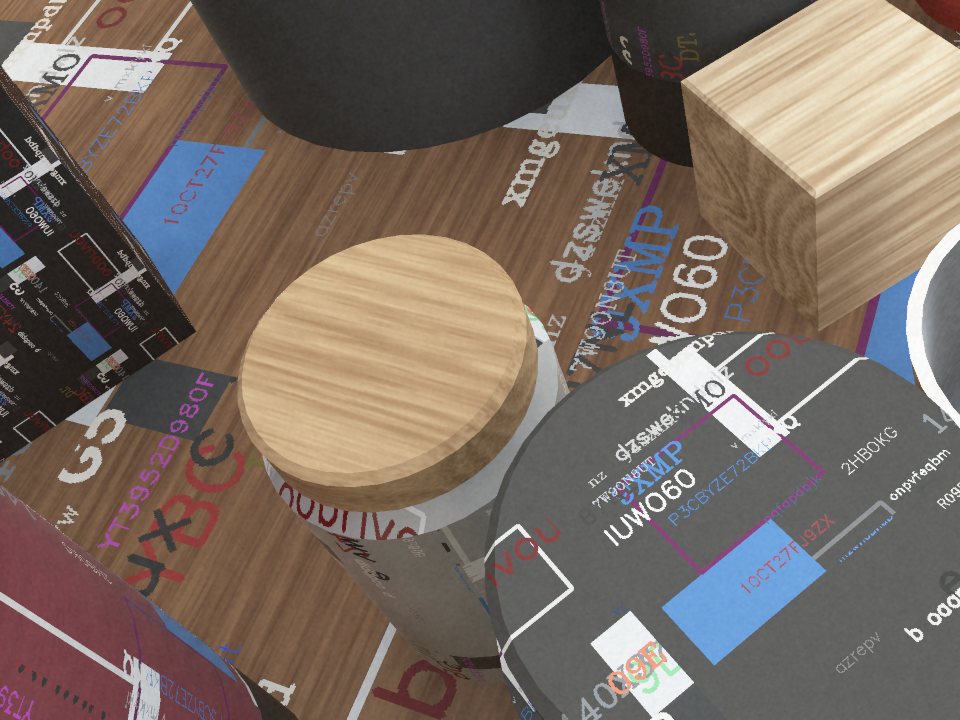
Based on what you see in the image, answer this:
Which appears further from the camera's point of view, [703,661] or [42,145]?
[42,145]

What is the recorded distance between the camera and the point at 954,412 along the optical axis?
8.47 inches

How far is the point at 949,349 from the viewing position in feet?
0.843

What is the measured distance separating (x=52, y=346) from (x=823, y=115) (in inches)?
10.29

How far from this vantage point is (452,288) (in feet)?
0.758

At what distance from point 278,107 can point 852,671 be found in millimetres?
365

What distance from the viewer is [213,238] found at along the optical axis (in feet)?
1.426

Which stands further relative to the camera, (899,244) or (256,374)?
(899,244)

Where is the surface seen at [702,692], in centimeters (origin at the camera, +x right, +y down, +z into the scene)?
(2.7, 4.1, 13.4)

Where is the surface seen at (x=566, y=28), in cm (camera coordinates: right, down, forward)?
(3.2, -12.4, 40.8)

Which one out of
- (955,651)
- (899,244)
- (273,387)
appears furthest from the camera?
(899,244)

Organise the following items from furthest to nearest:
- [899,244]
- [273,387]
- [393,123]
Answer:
1. [393,123]
2. [899,244]
3. [273,387]

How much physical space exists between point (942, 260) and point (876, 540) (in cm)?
11.8

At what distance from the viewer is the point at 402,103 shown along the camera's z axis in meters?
0.413

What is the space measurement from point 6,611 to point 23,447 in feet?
0.778

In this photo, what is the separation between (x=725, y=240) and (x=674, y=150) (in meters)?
0.042

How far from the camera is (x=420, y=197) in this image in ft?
1.368

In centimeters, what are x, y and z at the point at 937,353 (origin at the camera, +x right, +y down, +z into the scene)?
(10.5, -0.1, 25.0)

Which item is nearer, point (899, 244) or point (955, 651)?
point (955, 651)

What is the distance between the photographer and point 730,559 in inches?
5.62

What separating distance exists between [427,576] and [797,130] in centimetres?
16.2

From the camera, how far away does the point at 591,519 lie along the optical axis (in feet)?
0.496

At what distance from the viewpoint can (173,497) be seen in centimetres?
36.6
